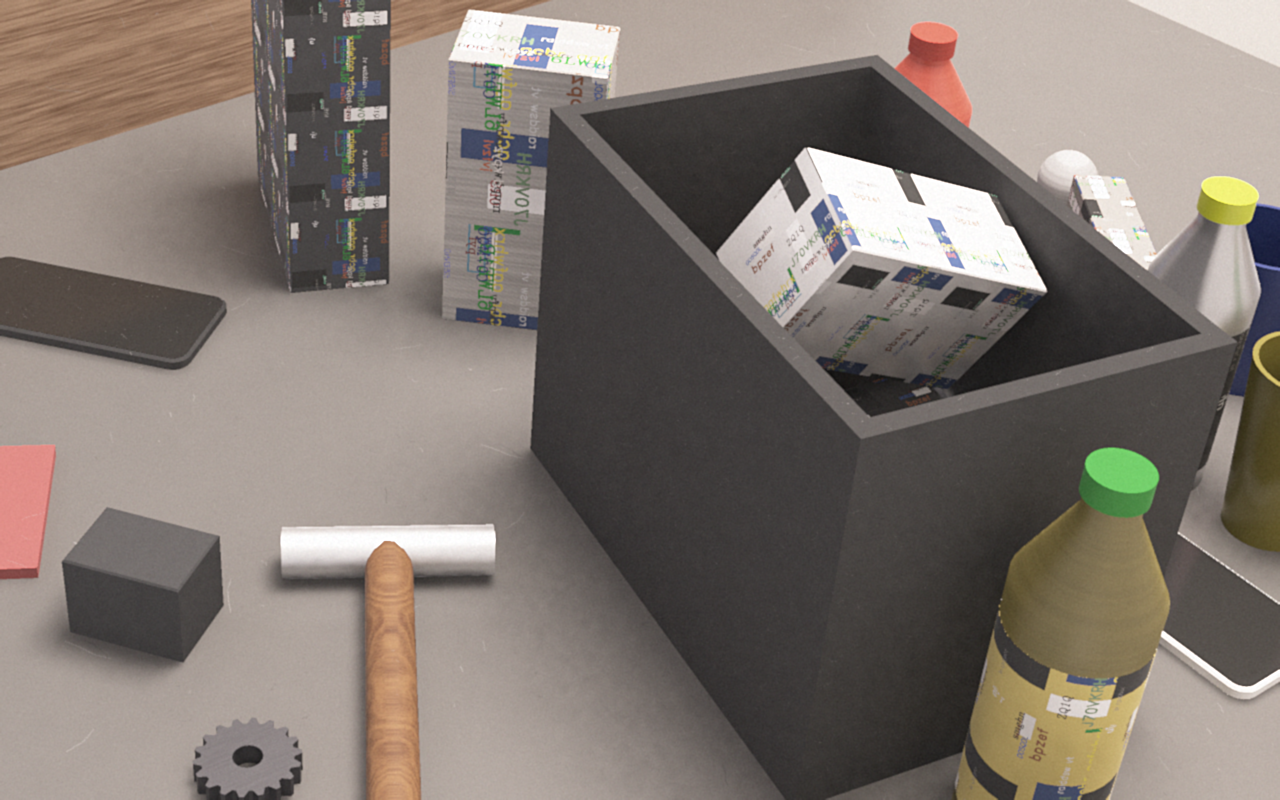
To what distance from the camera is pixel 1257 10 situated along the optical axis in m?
3.413

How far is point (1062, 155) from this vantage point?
1.392m

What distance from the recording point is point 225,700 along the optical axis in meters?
0.954

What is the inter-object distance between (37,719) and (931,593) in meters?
0.426

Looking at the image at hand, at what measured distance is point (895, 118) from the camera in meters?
1.066

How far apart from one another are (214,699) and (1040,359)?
1.455 ft

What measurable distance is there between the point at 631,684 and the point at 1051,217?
1.021 ft

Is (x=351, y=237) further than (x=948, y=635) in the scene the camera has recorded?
Yes

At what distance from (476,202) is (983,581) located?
0.436 meters

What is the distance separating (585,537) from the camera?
1075 millimetres

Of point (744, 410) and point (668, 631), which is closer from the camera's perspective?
point (744, 410)

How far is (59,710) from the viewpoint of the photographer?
3.084ft

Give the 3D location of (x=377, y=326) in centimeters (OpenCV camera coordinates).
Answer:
(-16.4, -4.6, 122.4)

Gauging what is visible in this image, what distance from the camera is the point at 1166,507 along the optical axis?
927 millimetres

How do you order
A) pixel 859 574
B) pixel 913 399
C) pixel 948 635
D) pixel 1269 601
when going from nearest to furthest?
1. pixel 859 574
2. pixel 948 635
3. pixel 913 399
4. pixel 1269 601

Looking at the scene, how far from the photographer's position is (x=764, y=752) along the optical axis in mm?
940

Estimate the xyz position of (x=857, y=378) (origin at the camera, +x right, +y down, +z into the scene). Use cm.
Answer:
(12.8, -1.3, 116.0)
